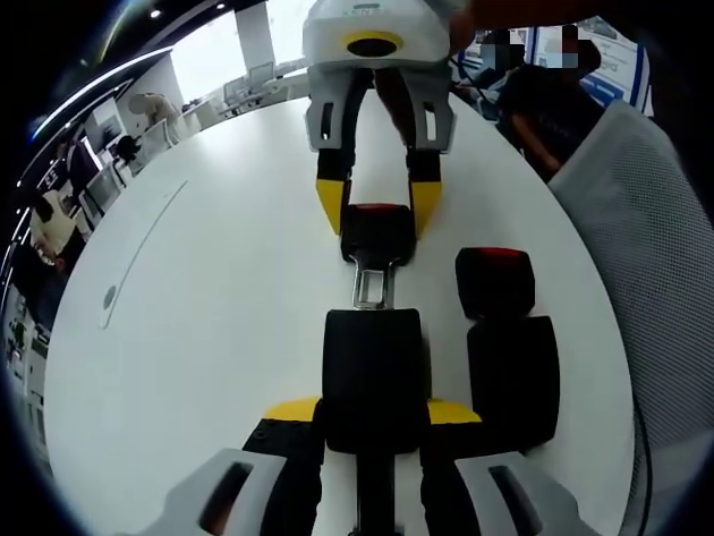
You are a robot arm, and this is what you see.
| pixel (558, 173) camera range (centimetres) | 22.5 |
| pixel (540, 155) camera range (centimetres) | 60.7 |
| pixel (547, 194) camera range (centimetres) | 22.5 |
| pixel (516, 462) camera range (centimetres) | 4.0 |
